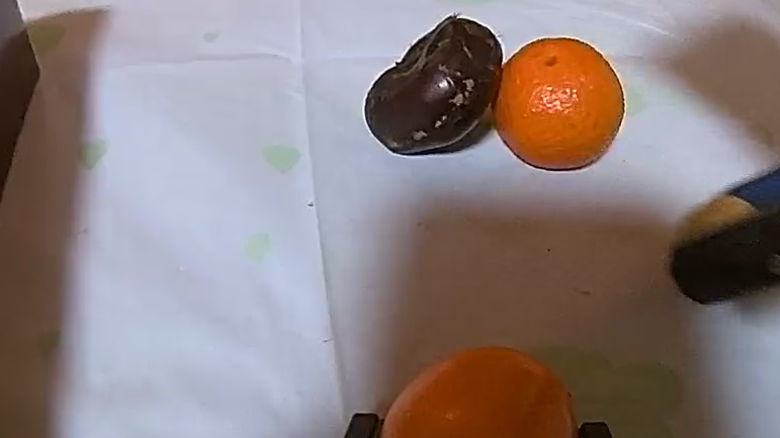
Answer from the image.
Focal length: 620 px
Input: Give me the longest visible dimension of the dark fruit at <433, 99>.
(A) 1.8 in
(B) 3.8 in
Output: (A) 1.8 in
